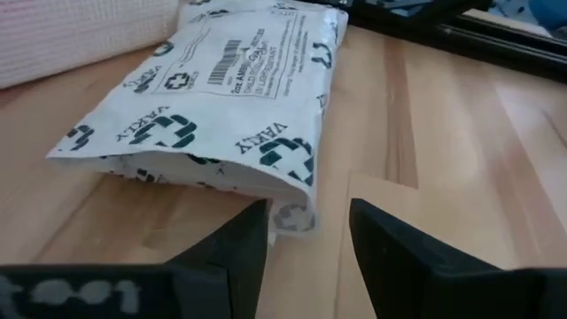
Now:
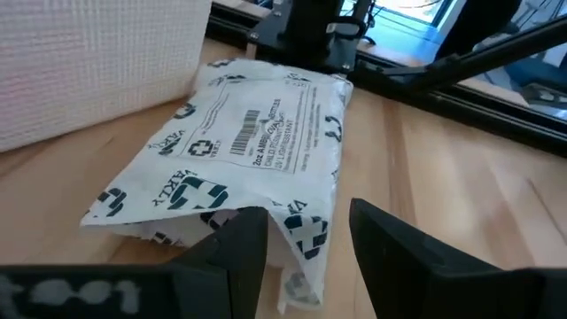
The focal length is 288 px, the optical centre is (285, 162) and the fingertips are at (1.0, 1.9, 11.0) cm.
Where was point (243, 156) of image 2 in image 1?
[221, 85]
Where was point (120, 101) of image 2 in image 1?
[98, 42]
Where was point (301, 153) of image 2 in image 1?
[284, 78]
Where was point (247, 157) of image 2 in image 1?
[225, 86]
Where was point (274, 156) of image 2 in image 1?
[254, 83]
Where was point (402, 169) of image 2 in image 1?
[402, 106]
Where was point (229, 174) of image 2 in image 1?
[206, 104]
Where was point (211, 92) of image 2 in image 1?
[192, 29]
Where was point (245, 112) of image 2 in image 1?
[226, 43]
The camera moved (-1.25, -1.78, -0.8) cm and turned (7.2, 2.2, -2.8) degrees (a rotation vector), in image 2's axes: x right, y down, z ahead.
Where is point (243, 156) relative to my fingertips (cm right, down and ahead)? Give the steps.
Match in image 1: (221, 85)
Lens distortion: small
Without the rotation = (221, 85) rotated by (-7.2, -2.2, 2.8) degrees = (214, 119)
Shift in y = 119 − 156 = -37 px
Pixels from centre = 119 − 162 = -43 px
Depth = (focal length × move down − pixels from centre × move ahead) ÷ shift = (288 × (-1.78) − (-43) × (-0.8)) ÷ (-37) = (-512.64 − 34.4) ÷ (-37) = -547.04 ÷ (-37) = 14.8 cm
Right of the camera = (x − centre x) × depth ÷ focal length = (243 − 285) × 14.8 ÷ 288 = -2.2 cm
Down from the camera = (y − centre y) × depth ÷ focal length = (156 − 162) × 14.8 ÷ 288 = -0.3 cm
From the fingertips = (right, down, depth) − fingertips = (-2.2, -0.3, 14.8) − (1.0, 1.9, 11.0) = (-3.2, -2.2, 3.8) cm
Is that point where the fingertips would close? no
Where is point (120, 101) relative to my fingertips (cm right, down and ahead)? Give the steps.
Match in image 1: (98, 42)
Lens distortion: small
Without the rotation = (98, 42) rotated by (-7.2, -2.2, 2.8) degrees = (96, 71)
Shift in y = 71 − 101 = -30 px
Pixels from centre = 71 − 162 = -91 px
Depth = (focal length × move down − pixels from centre × move ahead) ÷ shift = (288 × (-1.78) − (-91) × (-0.8)) ÷ (-30) = (-512.64 − 72.8) ÷ (-30) = -585.44 ÷ (-30) = 19.5 cm
Right of the camera = (x − centre x) × depth ÷ focal length = (120 − 285) × 19.5 ÷ 288 = -11.2 cm
Down from the camera = (y − centre y) × depth ÷ focal length = (101 − 162) × 19.5 ÷ 288 = -4.1 cm
From the fingertips = (right, down, depth) − fingertips = (-11.2, -4.1, 19.5) − (1.0, 1.9, 11.0) = (-12.2, -6.0, 8.5) cm
Is that point where the fingertips would close? no
